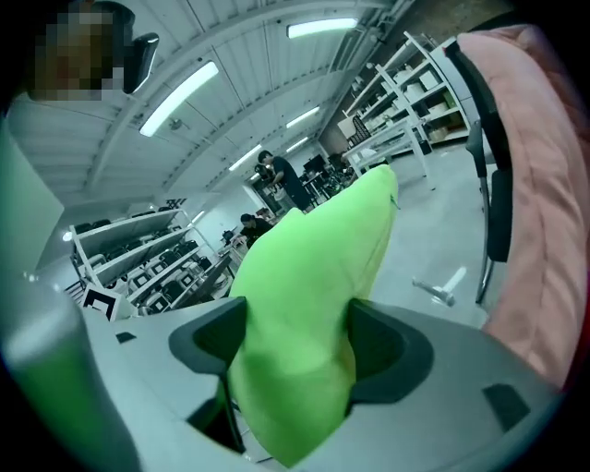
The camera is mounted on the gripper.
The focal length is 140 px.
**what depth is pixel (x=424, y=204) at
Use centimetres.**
102 cm

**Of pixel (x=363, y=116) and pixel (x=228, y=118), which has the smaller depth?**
pixel (x=228, y=118)

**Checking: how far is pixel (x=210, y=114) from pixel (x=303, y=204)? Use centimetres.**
239 cm

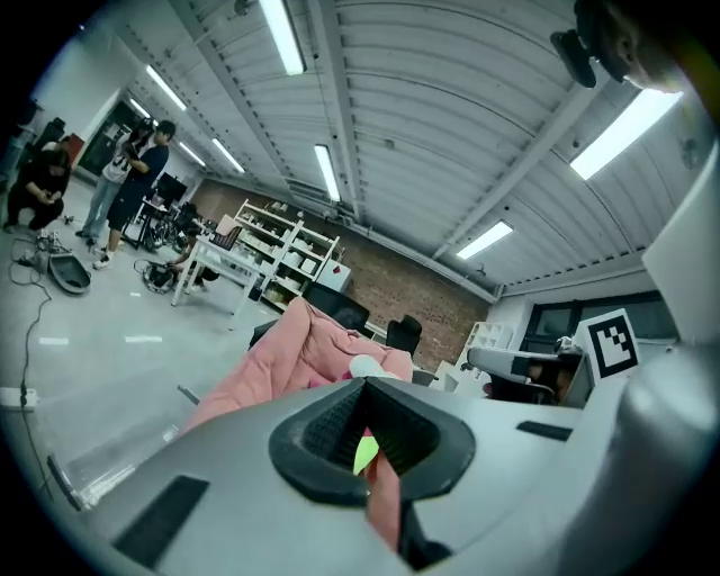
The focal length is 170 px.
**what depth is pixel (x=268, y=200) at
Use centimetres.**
404 cm

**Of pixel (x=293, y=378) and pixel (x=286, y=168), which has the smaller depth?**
pixel (x=293, y=378)

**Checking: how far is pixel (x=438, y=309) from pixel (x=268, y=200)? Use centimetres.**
526 cm

